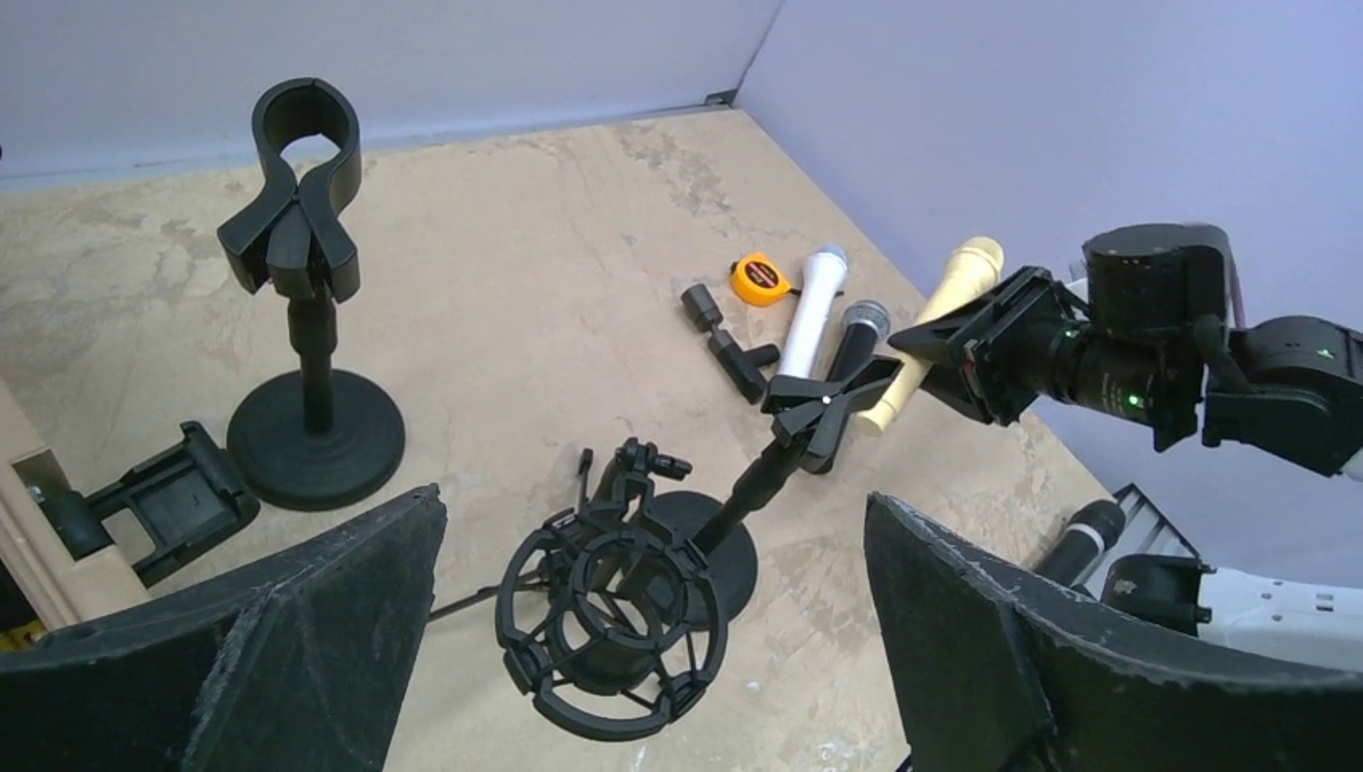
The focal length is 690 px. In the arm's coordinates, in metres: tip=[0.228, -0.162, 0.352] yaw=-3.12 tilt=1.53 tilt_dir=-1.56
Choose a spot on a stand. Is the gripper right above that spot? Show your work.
Stand: at (314, 430)
Going straight down, the gripper lands at: (538, 686)
Error right in the picture ≈ -0.147 m
Error up in the picture ≈ 0.198 m
Picture right, in the arm's axes = (cos(yaw), sin(yaw)) = (cos(-3.12), sin(-3.12)) = (-1.000, -0.022)
Picture up, in the arm's axes = (-sin(yaw), cos(yaw)) = (0.022, -1.000)
Move = error right · picture right + error up · picture up = -0.147 · (-1.000, -0.022) + 0.198 · (0.022, -1.000) = (0.151, -0.195) m
Target = tip + move = (0.228, -0.162) + (0.151, -0.195) = (0.379, -0.357) m
Distance to move = √(0.151² + (-0.195)²) = 0.247 m
Lined up (within 0.02 m)? 0.247 ≥ 0.02, so no
